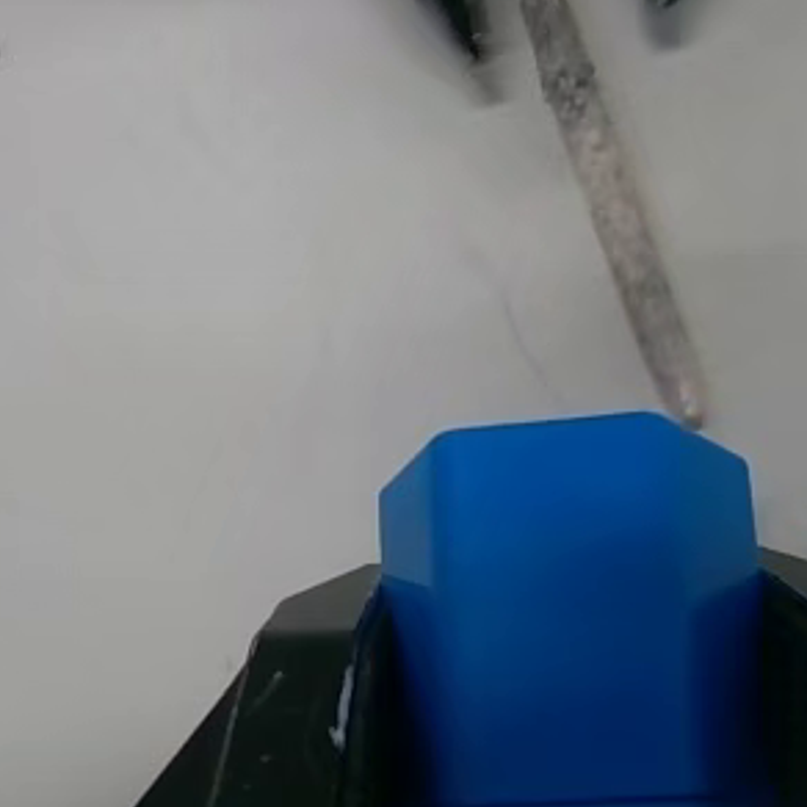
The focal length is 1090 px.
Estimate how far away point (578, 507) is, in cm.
7.8
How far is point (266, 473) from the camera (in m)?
0.11
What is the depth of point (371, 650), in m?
0.08
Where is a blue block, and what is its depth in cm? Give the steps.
Position in the image: (573, 562)
Opposite edges: (396, 630), (755, 614)
Size in the image = sqrt((755 - 396)^2 + (630 - 614)^2) = 359 px
Physical size: about 2.8 cm
Distance from the camera = focal length * physical size / size in the image = 1090 * 2.8 / 359 = 8.5 cm
